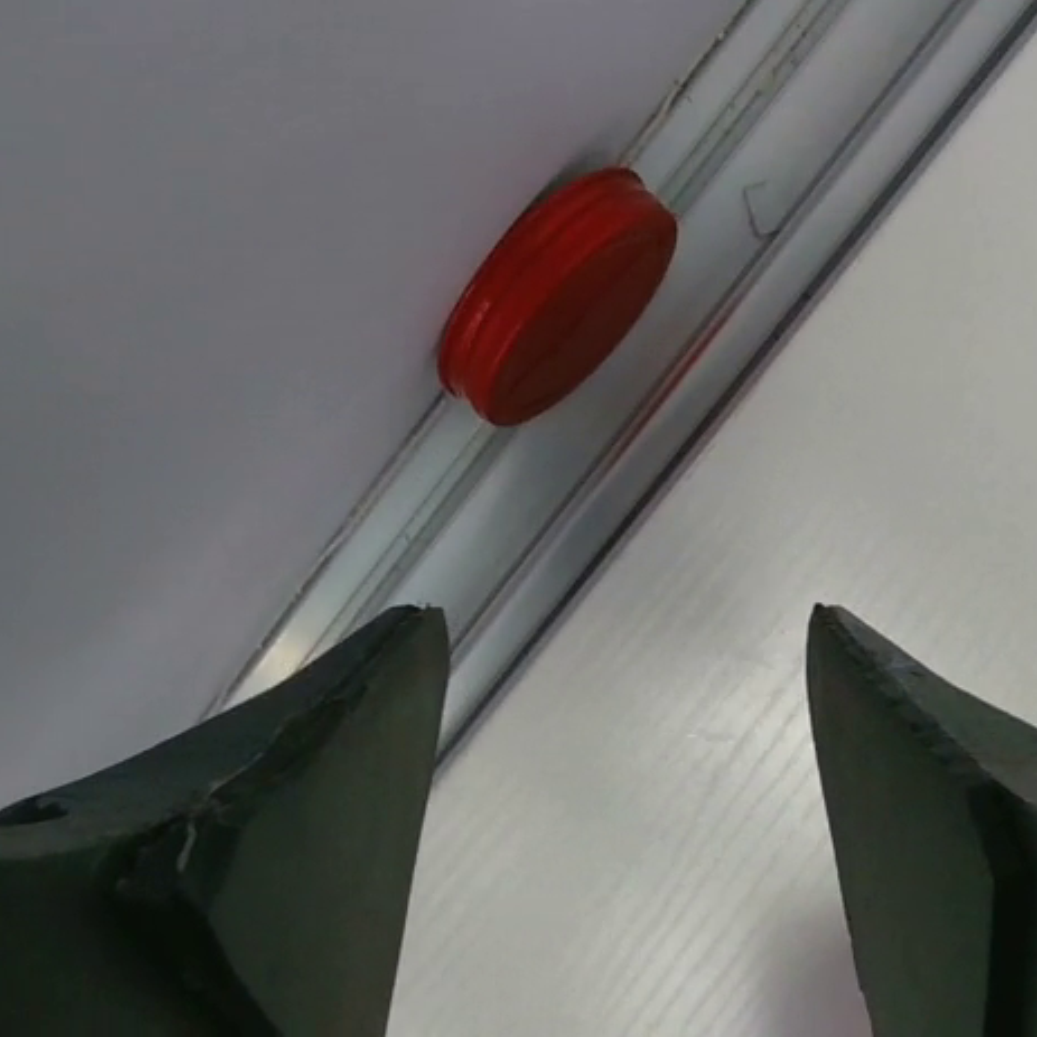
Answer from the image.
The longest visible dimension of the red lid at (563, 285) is 5.6 cm.
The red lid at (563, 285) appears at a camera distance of 19.3 cm.
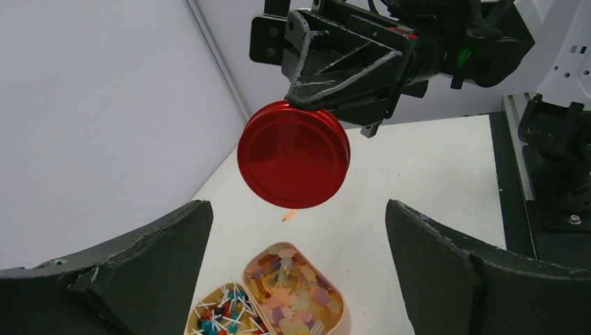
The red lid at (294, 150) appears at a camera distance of 16.9 cm.
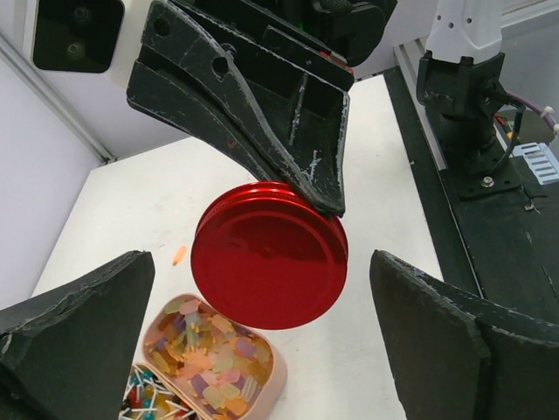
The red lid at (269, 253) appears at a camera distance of 15.1 cm.
